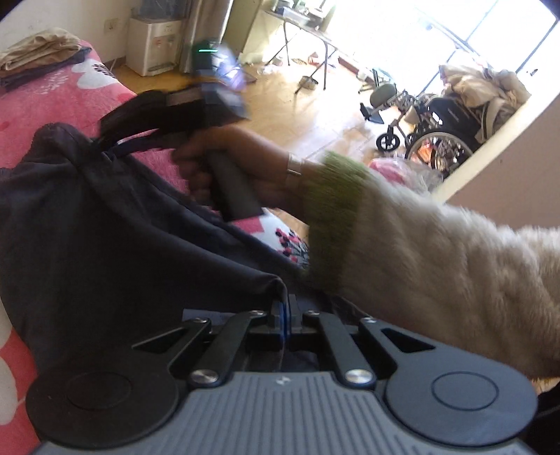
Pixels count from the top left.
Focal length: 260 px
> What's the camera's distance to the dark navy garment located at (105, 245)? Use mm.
228
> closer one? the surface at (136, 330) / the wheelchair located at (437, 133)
surface at (136, 330)
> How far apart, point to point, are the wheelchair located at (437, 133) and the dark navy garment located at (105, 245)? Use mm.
1483
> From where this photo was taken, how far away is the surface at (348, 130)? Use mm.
1519
